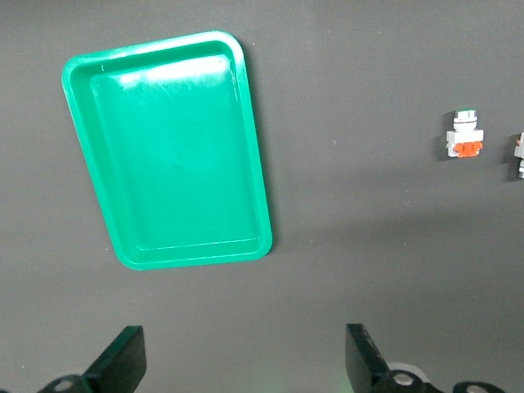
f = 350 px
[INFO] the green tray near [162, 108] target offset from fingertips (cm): left: 14.9, up: 19.2, forward: 36.6
